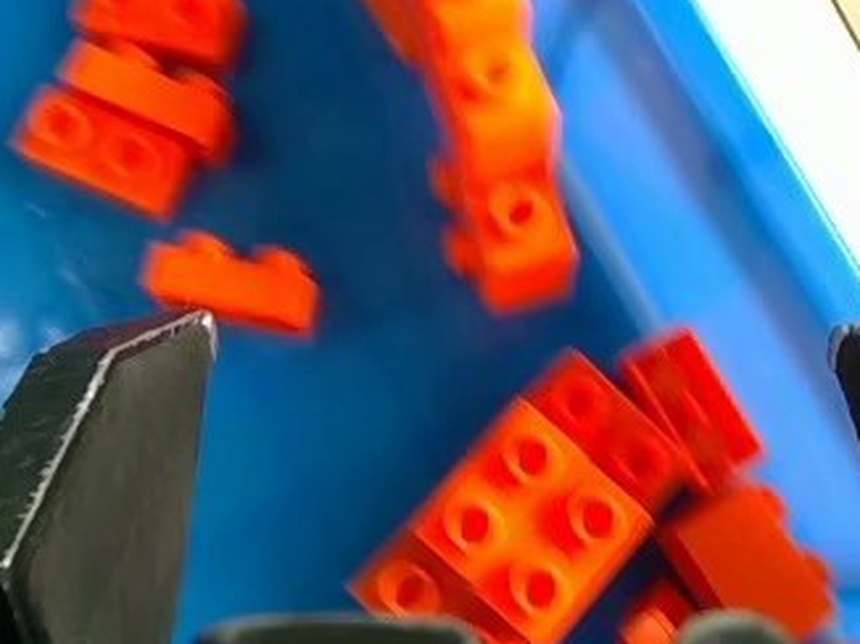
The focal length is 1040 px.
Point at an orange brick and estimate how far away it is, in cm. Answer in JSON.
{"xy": [72, 135], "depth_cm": 20.1}
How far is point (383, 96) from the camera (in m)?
0.218
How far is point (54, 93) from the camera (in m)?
0.213
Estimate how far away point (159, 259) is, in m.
0.192
